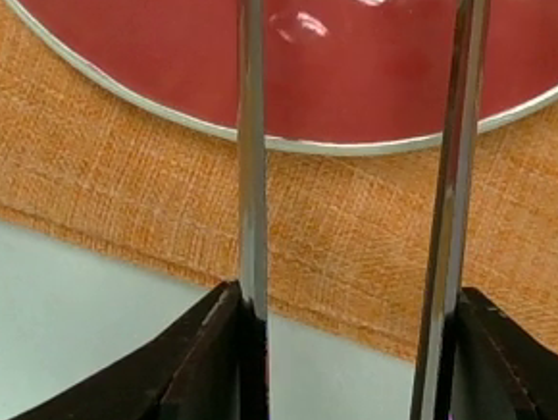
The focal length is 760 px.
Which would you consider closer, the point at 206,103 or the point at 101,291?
the point at 206,103

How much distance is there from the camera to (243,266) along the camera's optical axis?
0.201 meters

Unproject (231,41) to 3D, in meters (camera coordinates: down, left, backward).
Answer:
(-0.044, 0.012, -0.198)

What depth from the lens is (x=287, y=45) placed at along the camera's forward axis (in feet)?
0.644

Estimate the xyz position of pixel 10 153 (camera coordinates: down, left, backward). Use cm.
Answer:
(-1.6, 7.6, -22.2)

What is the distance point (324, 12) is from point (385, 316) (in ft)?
0.284

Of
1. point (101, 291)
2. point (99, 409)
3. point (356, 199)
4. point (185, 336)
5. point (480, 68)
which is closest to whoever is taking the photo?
point (99, 409)

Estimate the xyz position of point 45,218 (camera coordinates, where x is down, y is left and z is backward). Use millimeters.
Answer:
(2, 66, -224)

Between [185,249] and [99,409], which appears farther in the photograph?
[185,249]

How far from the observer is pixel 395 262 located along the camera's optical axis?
21.4cm

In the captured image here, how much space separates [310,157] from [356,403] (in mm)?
79

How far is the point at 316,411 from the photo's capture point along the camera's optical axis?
0.235 m

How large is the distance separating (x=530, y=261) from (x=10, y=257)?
156 mm

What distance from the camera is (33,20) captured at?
0.645 ft

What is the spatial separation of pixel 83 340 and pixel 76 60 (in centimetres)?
9.0

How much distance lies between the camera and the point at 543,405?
8.3cm

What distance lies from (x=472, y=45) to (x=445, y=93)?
14 millimetres

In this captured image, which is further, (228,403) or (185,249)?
(185,249)

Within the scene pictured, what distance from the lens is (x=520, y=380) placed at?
9.2 centimetres

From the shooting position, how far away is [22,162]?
8.71 inches

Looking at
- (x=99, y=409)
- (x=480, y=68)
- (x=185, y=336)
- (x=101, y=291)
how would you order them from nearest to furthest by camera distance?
1. (x=99, y=409)
2. (x=185, y=336)
3. (x=480, y=68)
4. (x=101, y=291)

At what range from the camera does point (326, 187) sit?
0.213m

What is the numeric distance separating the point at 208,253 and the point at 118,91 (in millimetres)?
52
